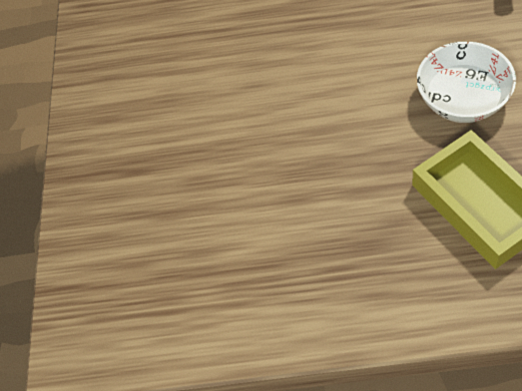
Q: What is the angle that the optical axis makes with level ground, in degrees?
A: 56°
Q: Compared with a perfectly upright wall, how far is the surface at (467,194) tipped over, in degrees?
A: 90°
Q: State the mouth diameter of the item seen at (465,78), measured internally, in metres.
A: 0.07 meters
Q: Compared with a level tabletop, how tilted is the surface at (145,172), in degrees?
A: 0°
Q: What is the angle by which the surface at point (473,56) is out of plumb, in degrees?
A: 27°
